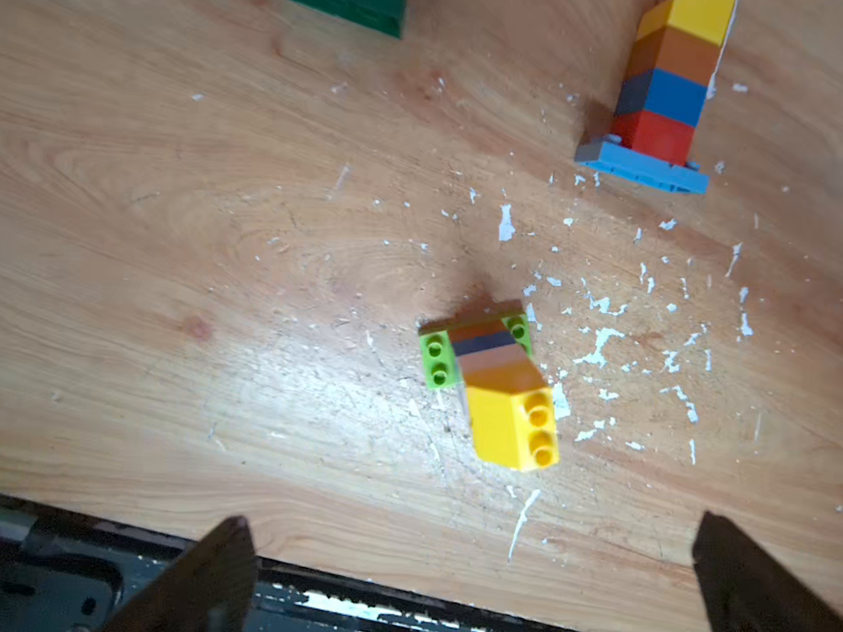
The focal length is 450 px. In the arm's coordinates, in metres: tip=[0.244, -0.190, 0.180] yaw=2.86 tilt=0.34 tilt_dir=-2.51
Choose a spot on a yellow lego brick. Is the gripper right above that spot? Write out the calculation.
Yellow lego brick: at (509, 395)
Spot straight below the gripper: (408, 317)
Gap right in the picture ≈ 0.032 m
Gap up in the picture ≈ -0.005 m
Picture right, in the arm's axes = (cos(yaw), sin(yaw)) = (cos(2.86), sin(2.86)) = (-0.961, 0.278)
Picture up, in the arm's axes = (-sin(yaw), cos(yaw)) = (-0.278, -0.961)
Move = gap right × picture right + gap up × picture up = 0.032 × (-0.961, 0.278) + (-0.005) × (-0.278, -0.961) = (-0.029, 0.014) m
New position = tip + move = (0.244, -0.190) + (-0.029, 0.014) = (0.215, -0.176) m
Distance to move = √((-0.029)² + 0.014²) = 0.032 m
Lined up (within 0.02 m)? 0.032 ≥ 0.02, so no
